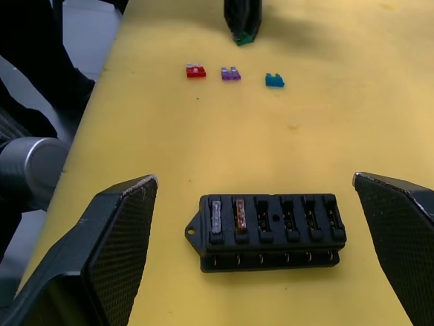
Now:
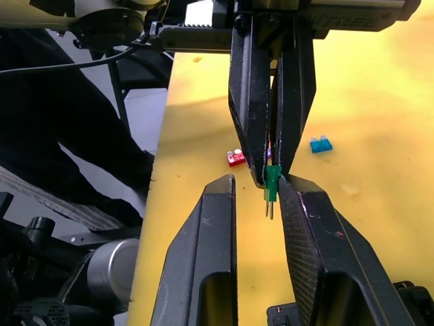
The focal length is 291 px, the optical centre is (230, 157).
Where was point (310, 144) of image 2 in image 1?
[265, 77]
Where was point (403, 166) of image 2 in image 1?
[337, 115]
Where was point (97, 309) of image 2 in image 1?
[5, 198]
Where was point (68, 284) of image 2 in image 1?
out of view
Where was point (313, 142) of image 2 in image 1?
[268, 77]
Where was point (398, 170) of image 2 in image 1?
[332, 118]
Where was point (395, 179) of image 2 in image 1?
[328, 123]
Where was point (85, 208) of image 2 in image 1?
out of view
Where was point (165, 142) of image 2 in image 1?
[122, 38]
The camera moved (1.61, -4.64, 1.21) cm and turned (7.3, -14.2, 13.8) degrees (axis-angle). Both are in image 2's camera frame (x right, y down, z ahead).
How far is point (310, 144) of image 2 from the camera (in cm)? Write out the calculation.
Same point in image 1: (265, 77)
Lens distortion: small
Without the rotation = (265, 77) rotated by (-7.3, 14.2, -13.8) degrees = (322, 97)
Parallax in y = 97 − 144 = -47 px
Pixels from centre = 97 − 157 = -60 px
Depth = (focal length × move down − pixels from centre × move ahead) / parallax = (291 × (-4.64) − (-60) × 1.21) / (-47) = (-1350.24 − (-72.6)) / (-47) = -1277.64 / (-47) = 27.2 cm
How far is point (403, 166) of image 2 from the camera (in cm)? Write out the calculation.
Same point in image 1: (337, 115)
Lens distortion: small
Without the rotation = (337, 115) rotated by (-7.3, 14.2, -13.8) degrees = (415, 113)
Parallax in y = 113 − 166 = -53 px
Pixels from centre = 113 − 157 = -44 px
Depth = (focal length × move down − pixels from centre × move ahead) / parallax = (291 × (-4.64) − (-44) × 1.21) / (-53) = (-1350.24 − (-53.24)) / (-53) = -1297 / (-53) = 24.5 cm
